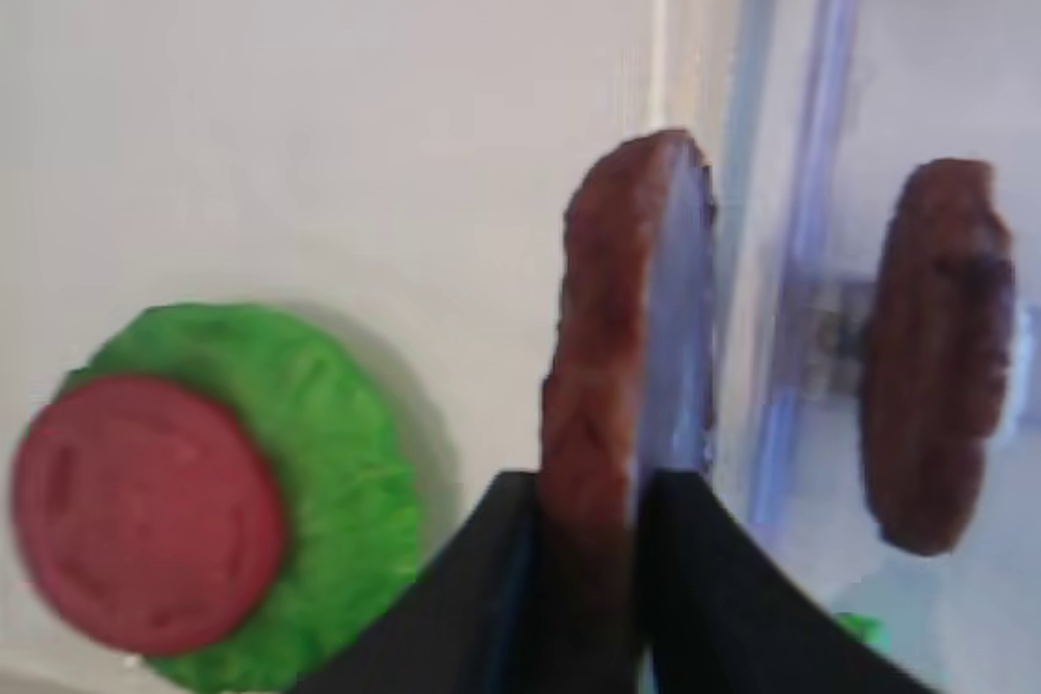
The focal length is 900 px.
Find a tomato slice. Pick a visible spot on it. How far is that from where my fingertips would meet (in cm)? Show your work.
Where the fingertips would meet: at (595, 532), depth ≈ 12.2 cm
Tomato slice: at (145, 500), depth ≈ 26.4 cm
Ahead = object depth − fingertip depth = 26.4 − 12.2 = 14.2 cm
Right of the fingertips ≈ -13.1 cm
Down from the fingertips ≈ 1.9 cm
Total distance = √(ahead² + right² + down²) = √(14.2² + (-13.1)² + 1.9²) = 19.4 cm
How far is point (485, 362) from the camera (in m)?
0.277
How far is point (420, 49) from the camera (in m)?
0.273
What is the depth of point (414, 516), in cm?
26.1
